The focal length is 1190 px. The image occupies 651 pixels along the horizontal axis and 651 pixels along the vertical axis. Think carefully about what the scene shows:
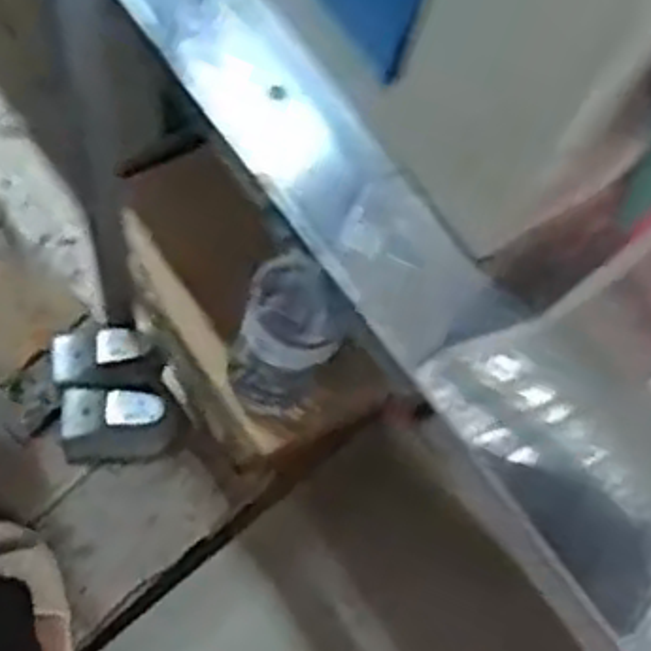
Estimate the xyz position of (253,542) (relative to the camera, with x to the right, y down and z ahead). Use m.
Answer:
(-0.082, 0.246, 1.351)

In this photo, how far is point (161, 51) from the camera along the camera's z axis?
770mm

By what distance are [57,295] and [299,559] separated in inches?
15.98

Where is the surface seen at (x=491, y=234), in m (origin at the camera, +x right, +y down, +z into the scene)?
(0.095, -0.053, 0.703)

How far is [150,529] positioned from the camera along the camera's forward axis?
4.274 ft

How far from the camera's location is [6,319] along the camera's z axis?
1.306m

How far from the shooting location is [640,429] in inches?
59.60

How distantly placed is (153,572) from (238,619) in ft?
0.366

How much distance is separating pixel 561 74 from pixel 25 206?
108.9cm

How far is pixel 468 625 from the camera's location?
1323 mm

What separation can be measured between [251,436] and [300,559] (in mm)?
268

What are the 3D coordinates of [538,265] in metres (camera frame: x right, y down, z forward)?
(0.134, -0.038, 0.772)

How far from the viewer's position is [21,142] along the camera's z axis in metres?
1.519

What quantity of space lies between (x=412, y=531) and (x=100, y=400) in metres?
0.372

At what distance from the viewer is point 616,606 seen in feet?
2.979

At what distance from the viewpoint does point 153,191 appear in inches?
45.80

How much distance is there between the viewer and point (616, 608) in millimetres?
914

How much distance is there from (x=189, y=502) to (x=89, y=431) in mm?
140
